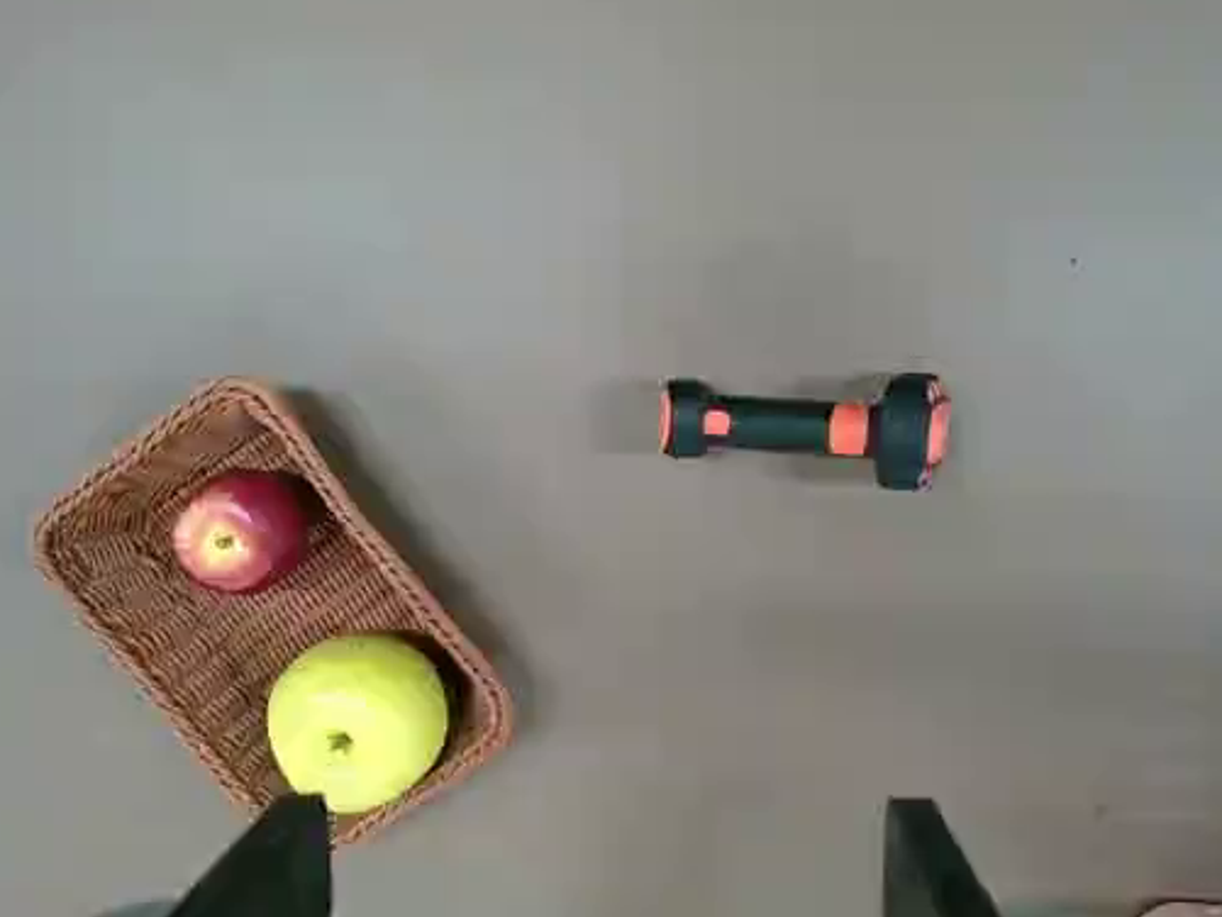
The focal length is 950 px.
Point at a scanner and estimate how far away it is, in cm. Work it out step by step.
Position in the image: (803, 423)
Edge pixels: (659, 432), (947, 432)
Apparent span = 947 - 659 = 288 px
Real span ≈ 17.3 cm
Distance from the camera = focal length · real span / apparent span = 950 · 17.3 / 288 = 57.1 cm
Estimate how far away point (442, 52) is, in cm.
60.5
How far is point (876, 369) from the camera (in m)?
0.641
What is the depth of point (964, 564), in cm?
66.3
